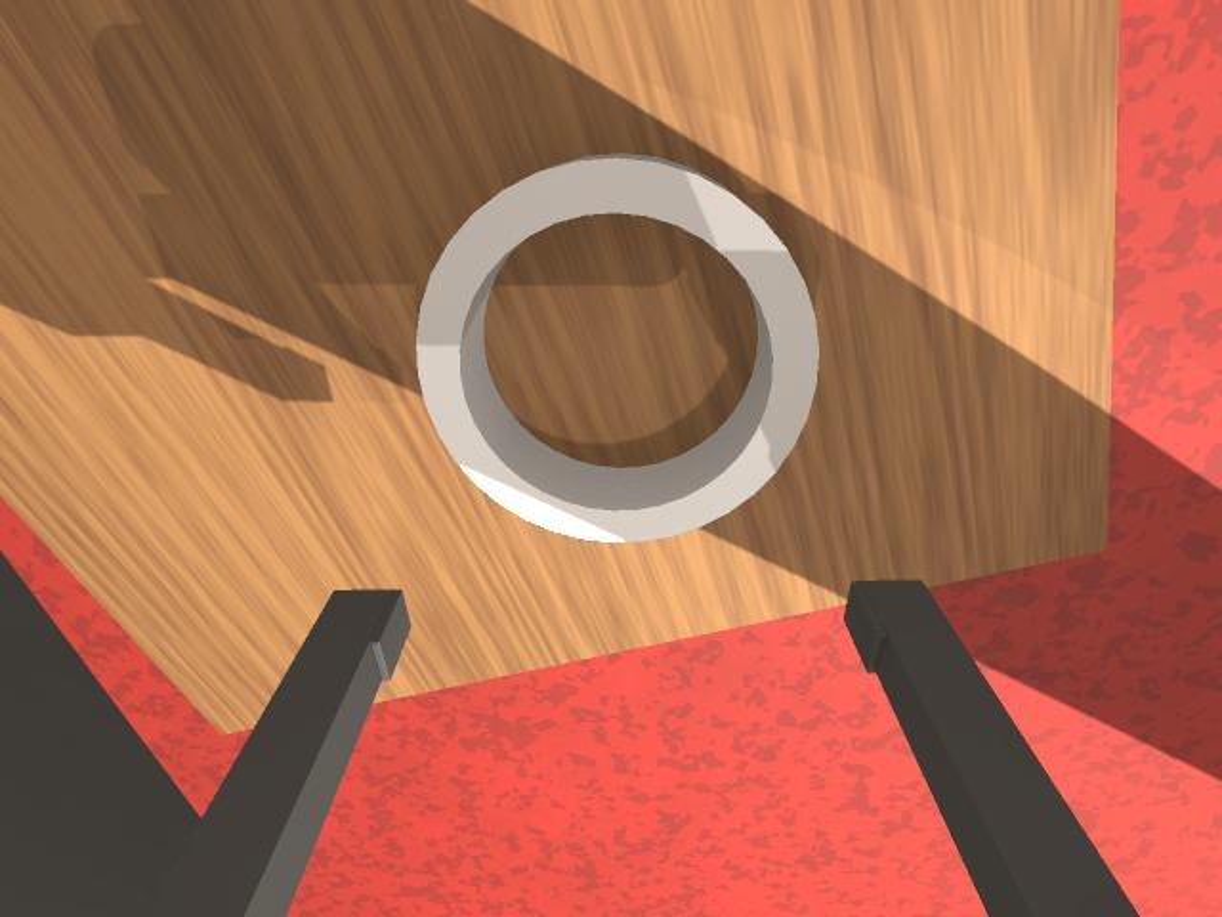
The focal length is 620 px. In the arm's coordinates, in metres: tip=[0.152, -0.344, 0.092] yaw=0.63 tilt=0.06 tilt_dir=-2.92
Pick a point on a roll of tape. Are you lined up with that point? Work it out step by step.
Roll of tape: at (564, 478)
Going straight down, the gripper lands at: (634, 458)
Error right in the image ~ -0.019 m
Error up in the image ~ 0.001 m
Image right, in the arm's axes = (cos(yaw), sin(yaw)) = (cos(0.63), sin(0.63)) = (0.808, 0.589)
Image up, in the arm's axes = (-sin(yaw), cos(yaw)) = (-0.589, 0.808)
Move = error right * image right + error up * image up = -0.019 * (0.808, 0.589) + 0.001 * (-0.589, 0.808) = (-0.016, -0.010) m
Target = tip + move = (0.152, -0.344) + (-0.016, -0.010) = (0.136, -0.354) m
Length of the move = sqrt((-0.016)**2 + (-0.010)**2) = 0.019 m
Lined up (within 0.02 m)? 0.019 < 0.02, so yes
